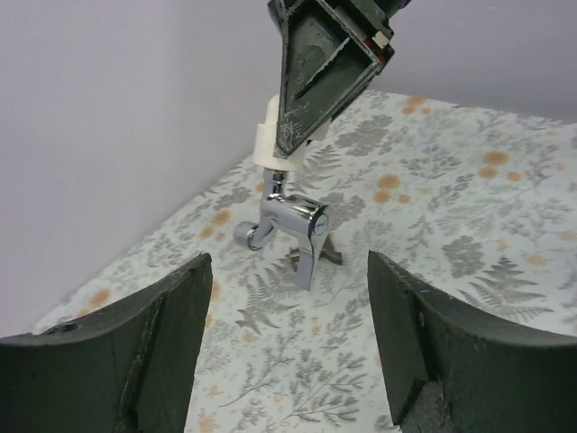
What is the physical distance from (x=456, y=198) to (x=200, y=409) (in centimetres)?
48.3

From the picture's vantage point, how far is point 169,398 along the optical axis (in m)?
0.10

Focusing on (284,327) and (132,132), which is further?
(132,132)

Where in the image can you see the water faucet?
[293,221]

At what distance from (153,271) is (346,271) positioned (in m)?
0.36

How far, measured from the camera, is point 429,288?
10.6 centimetres

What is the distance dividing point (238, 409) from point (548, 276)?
1.369 ft

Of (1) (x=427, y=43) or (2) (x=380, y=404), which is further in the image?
(1) (x=427, y=43)

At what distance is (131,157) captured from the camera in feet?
2.17

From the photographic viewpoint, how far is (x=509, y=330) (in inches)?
2.79

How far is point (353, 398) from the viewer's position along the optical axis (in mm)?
402

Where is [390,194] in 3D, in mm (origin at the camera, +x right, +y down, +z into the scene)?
(168, -40, 612)

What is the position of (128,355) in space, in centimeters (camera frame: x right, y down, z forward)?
(-3.5, 2.9, 7.4)

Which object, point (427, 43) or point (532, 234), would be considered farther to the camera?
point (427, 43)

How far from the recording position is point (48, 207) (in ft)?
1.95

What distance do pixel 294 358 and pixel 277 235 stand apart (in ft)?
0.74

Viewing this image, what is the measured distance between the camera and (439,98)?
828 millimetres

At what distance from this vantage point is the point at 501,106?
2.430 feet
